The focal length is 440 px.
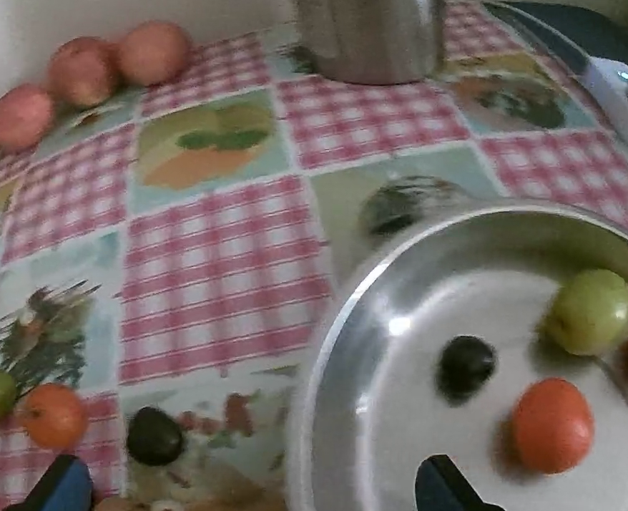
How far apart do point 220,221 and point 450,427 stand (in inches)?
7.22

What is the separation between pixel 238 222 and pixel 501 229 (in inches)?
6.15

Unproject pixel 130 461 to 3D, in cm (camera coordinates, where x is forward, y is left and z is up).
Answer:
(19.1, 9.3, -10.4)

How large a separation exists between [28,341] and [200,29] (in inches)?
14.61

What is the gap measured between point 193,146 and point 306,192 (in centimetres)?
10.8

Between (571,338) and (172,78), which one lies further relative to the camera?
(172,78)

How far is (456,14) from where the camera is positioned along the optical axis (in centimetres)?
42.4

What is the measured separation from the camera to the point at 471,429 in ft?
0.601

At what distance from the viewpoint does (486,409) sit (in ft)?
0.616

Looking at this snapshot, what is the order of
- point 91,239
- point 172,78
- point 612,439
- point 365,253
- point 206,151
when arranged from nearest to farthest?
point 612,439
point 365,253
point 91,239
point 206,151
point 172,78

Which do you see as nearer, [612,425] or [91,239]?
[612,425]

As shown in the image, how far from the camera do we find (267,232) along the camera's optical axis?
0.266 metres

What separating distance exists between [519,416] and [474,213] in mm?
100

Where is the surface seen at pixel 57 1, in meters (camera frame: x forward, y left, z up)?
(0.359, 0.255, 0.294)

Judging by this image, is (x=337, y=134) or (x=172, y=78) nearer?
(x=337, y=134)

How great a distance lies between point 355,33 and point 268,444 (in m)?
0.299

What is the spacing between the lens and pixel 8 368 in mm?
235

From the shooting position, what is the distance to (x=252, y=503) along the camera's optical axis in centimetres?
17.5

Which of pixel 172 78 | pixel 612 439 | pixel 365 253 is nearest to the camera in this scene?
pixel 612 439

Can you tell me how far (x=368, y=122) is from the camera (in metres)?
0.316

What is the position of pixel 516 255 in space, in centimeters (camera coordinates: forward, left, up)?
(22.1, -11.0, 0.4)

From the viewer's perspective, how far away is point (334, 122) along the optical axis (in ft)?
1.048

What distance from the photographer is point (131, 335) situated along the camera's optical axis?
0.236m
